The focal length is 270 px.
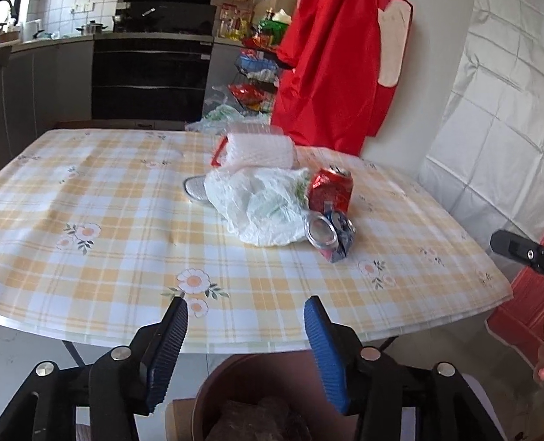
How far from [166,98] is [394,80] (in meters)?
1.700

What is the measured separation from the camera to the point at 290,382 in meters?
0.431

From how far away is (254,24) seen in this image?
177.8 centimetres

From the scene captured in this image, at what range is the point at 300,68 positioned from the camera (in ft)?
2.173

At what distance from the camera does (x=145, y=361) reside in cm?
6.8

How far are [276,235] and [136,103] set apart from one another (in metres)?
1.953

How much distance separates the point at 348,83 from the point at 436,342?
1.019 metres

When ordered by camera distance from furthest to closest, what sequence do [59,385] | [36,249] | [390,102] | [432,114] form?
[432,114]
[390,102]
[36,249]
[59,385]

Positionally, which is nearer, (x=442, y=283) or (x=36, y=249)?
(x=36, y=249)

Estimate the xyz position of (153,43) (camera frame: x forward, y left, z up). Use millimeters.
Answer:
(1503, 799, 1278)

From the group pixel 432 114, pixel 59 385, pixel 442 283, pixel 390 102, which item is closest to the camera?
pixel 59 385

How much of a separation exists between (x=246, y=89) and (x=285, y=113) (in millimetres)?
691

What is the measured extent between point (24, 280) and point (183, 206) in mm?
267

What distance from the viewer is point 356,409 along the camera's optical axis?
0.201 ft

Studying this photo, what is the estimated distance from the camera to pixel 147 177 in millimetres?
460

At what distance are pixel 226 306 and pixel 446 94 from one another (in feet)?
3.302

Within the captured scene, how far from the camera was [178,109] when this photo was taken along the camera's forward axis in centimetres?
188.0

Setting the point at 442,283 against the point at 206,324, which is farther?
the point at 442,283

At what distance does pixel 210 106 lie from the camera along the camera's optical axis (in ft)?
4.969

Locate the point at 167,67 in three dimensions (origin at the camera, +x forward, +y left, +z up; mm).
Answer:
(1653, 726, 1129)

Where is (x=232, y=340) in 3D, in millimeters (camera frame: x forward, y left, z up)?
(256, 38, -122)

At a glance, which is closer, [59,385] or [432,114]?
[59,385]

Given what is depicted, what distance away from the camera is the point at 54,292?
0.225 metres
